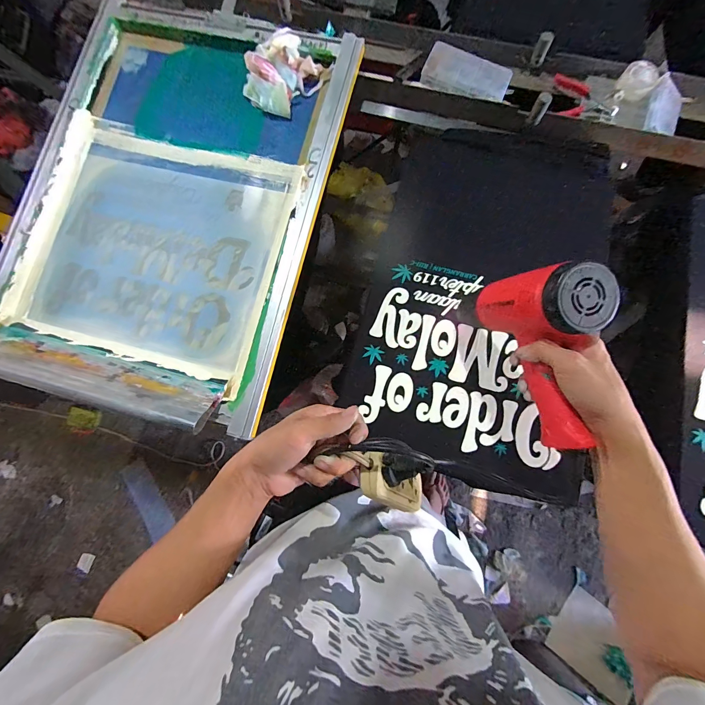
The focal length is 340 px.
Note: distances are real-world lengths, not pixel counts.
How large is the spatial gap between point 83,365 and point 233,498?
1.301ft

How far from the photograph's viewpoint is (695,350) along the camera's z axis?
58.6cm

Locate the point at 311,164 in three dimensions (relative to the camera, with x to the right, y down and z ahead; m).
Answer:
(-0.075, -0.340, 0.619)

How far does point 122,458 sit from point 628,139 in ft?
6.353

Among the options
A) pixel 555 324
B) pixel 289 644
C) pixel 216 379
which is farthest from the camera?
pixel 216 379

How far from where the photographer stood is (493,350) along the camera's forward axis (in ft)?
1.948

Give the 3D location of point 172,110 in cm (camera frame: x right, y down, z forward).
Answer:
(-35.9, -48.2, 68.0)

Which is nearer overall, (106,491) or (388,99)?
(388,99)

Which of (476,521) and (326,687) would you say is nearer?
(326,687)

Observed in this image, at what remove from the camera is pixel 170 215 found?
0.657 meters

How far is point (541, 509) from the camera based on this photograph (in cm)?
133.3

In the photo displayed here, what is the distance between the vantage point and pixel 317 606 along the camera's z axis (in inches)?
10.55

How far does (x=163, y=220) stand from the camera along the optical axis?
0.657 m

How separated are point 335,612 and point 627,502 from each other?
0.954 ft

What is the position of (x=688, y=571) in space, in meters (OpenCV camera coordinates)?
(0.289, 0.189, 0.294)

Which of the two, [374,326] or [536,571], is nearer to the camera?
[374,326]

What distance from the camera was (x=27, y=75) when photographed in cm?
175.5

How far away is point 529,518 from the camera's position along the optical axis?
52.56 inches

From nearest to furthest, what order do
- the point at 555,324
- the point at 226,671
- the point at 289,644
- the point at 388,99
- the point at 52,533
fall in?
the point at 226,671, the point at 289,644, the point at 555,324, the point at 388,99, the point at 52,533

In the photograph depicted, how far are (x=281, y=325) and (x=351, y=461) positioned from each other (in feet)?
1.018

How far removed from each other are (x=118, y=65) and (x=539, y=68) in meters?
0.900

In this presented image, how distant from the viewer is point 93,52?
0.710m

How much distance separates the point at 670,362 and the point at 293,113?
0.837 meters
